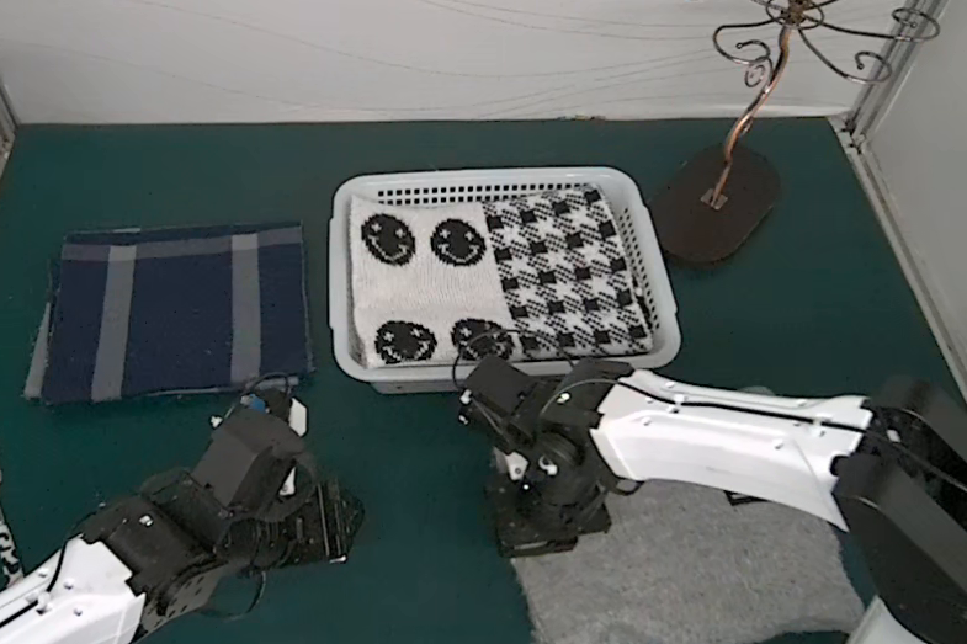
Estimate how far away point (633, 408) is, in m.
0.605
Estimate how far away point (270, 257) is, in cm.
106.2
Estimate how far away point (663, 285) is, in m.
0.944
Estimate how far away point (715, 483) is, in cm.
56.6
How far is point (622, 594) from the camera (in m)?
0.808
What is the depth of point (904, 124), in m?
1.195
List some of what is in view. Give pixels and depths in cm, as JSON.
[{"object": "navy striped folded scarf", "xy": [128, 312], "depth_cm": 101.3}, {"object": "copper wire jewelry stand", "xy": [715, 205], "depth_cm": 112.4}]
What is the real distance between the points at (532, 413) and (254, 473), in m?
0.221
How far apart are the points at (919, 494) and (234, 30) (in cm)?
89.7
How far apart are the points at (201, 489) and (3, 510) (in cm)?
36.2
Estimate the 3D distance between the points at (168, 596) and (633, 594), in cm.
43.2
